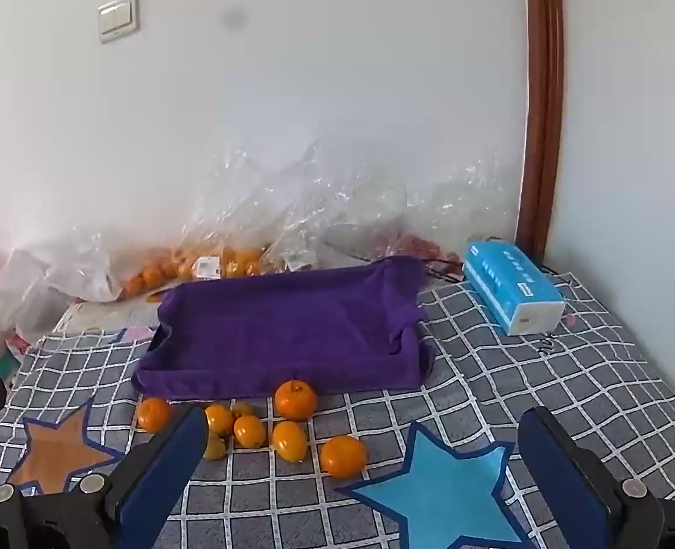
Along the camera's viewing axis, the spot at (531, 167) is 65 centimetres out.
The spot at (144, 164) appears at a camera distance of 61 centimetres.
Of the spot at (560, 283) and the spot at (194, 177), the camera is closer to the spot at (560, 283).
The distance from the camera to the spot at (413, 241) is 62 centimetres.
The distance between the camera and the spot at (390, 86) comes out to 59 centimetres.
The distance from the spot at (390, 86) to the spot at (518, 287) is 41 centimetres.
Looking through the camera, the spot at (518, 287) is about 42 centimetres away.
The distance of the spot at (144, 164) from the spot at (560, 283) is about 78 centimetres.
